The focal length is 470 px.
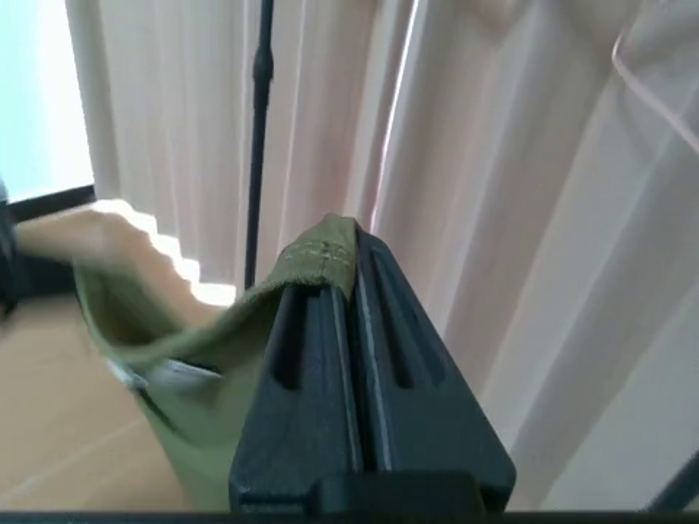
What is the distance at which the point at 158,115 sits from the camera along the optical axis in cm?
114.3

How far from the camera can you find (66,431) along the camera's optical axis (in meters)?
1.029

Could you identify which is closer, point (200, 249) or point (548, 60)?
point (548, 60)

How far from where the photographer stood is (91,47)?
1.217 metres

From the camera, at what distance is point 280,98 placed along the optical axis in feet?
3.034

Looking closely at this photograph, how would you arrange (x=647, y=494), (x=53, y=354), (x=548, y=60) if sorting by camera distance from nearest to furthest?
(x=548, y=60)
(x=647, y=494)
(x=53, y=354)

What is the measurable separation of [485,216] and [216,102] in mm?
622

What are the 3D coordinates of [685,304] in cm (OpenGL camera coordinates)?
(42.5, -5.5, -63.8)

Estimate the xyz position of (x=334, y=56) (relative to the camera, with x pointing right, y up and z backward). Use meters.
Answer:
(-0.024, 0.326, -0.753)

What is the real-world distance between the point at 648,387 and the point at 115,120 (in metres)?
1.361

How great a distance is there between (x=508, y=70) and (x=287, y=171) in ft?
1.643

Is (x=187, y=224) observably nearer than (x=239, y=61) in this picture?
No

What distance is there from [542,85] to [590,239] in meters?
0.217

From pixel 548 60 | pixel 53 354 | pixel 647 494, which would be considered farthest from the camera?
pixel 53 354

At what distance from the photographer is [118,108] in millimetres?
1261

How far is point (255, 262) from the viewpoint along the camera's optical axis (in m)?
1.171

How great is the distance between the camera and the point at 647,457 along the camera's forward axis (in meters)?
0.752

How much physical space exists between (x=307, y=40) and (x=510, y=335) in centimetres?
59.1

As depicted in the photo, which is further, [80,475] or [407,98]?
[80,475]

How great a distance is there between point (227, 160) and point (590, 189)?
75.1 cm

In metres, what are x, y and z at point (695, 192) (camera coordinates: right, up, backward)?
(0.401, 0.081, -0.585)

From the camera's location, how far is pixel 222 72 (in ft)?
3.153

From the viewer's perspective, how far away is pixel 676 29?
53.3cm
